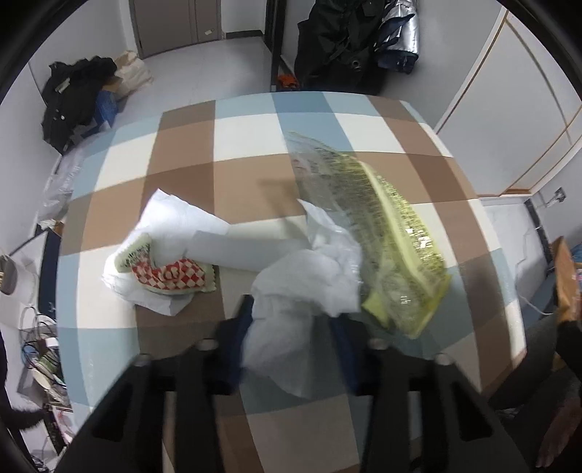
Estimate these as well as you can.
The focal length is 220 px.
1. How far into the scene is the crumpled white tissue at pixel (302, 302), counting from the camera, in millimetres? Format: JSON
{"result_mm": 96}
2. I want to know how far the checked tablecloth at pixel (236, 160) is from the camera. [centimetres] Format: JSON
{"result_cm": 17.0}
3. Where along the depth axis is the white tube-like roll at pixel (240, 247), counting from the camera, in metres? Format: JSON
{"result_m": 0.137}
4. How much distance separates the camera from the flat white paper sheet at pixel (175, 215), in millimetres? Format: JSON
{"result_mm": 135}
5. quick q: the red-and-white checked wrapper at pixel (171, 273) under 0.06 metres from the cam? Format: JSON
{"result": false}
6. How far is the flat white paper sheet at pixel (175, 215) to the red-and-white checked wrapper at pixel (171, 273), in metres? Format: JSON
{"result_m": 0.044}
